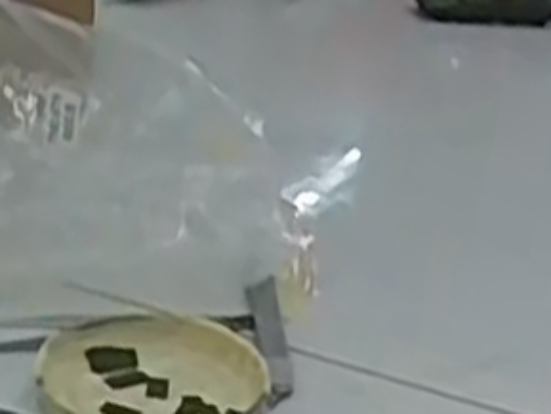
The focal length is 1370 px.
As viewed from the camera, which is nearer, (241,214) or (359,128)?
(241,214)

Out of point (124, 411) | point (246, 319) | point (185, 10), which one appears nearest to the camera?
point (124, 411)

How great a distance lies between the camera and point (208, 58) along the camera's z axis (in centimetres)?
112.6

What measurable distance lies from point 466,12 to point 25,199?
57.2 centimetres

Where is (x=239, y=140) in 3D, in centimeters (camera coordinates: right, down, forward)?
(-1.6, -2.9, 59.6)

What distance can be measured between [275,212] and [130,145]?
0.068 meters

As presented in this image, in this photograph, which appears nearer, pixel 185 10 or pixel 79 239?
pixel 79 239

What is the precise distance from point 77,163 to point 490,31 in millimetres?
567

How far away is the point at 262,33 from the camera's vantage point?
1111mm

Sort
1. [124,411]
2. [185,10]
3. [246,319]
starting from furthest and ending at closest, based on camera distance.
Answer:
1. [185,10]
2. [246,319]
3. [124,411]

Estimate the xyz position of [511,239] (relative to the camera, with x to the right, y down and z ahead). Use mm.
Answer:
(196, 27, 1146)

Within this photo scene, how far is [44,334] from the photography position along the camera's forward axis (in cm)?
49.6

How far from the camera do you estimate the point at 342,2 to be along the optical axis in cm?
109.3

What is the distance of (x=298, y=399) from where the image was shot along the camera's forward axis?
1.606 ft

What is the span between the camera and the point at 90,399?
467 mm

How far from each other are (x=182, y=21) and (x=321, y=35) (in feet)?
0.368

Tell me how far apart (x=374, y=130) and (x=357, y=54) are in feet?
0.219

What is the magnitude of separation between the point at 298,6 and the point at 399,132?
0.134 metres

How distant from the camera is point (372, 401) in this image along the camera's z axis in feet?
1.626

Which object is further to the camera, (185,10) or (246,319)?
(185,10)

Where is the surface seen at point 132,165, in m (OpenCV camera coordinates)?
(-0.060, -0.018, 0.580)

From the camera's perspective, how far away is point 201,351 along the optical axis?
49.6 centimetres

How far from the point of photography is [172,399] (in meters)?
0.476
